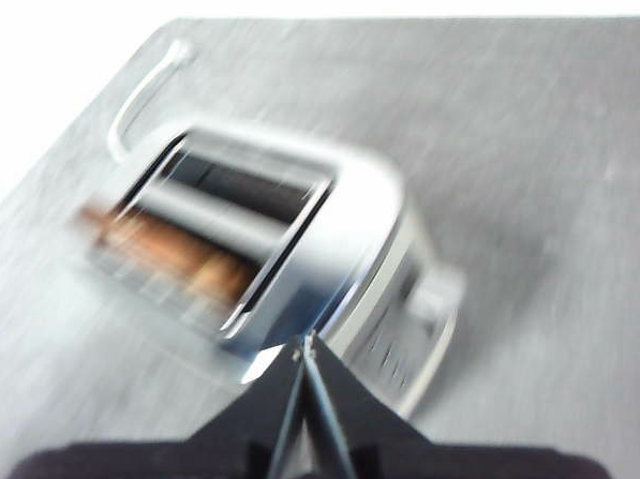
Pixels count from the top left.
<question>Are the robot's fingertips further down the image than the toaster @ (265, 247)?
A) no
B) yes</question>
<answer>B) yes</answer>
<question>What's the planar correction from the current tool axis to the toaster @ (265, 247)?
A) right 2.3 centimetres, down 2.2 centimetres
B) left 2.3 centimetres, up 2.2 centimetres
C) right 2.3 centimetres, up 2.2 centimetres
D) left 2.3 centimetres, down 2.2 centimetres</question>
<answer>D) left 2.3 centimetres, down 2.2 centimetres</answer>
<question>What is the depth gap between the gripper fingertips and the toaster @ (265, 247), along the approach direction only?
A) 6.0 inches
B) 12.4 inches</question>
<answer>A) 6.0 inches</answer>
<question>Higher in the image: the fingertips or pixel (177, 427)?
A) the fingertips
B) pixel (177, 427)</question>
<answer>A) the fingertips</answer>
